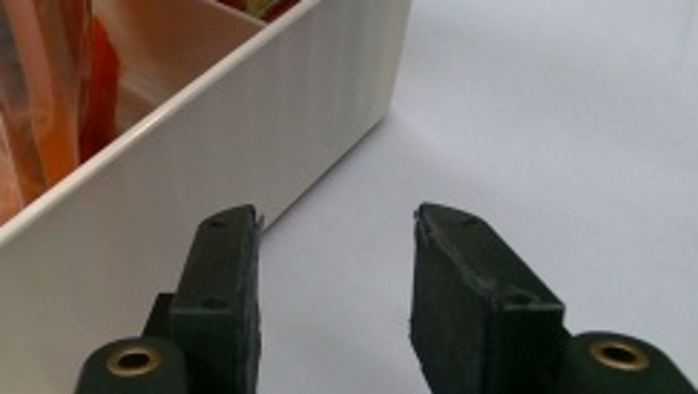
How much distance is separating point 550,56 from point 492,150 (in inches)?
2.91

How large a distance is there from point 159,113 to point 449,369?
0.09 m

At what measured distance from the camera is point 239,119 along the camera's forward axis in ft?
0.55

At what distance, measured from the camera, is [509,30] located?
0.32 m

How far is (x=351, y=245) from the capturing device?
228 millimetres

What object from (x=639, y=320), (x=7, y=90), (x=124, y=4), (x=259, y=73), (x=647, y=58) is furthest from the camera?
(x=647, y=58)

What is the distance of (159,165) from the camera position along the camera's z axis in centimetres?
14.6

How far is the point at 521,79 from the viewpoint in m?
0.30

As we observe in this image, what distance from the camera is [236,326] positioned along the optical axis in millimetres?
73

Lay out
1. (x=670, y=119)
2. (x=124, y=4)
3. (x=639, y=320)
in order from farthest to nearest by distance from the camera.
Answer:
(x=670, y=119)
(x=124, y=4)
(x=639, y=320)

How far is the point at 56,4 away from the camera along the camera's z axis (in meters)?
0.10

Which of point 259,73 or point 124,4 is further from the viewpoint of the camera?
point 124,4

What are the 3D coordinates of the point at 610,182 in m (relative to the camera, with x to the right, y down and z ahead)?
(0.101, -0.005, 0.256)

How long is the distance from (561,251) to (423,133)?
7.4 cm

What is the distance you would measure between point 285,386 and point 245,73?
9.7 cm

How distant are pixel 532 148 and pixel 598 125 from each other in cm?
3.4

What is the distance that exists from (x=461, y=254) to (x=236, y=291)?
0.100ft

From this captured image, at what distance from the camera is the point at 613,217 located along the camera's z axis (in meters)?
0.24

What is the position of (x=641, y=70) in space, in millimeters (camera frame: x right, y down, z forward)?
(134, -58, 304)

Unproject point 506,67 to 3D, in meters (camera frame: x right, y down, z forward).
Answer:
(0.073, -0.060, 0.302)

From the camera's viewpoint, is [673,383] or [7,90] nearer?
[673,383]

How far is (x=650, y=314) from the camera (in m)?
0.22
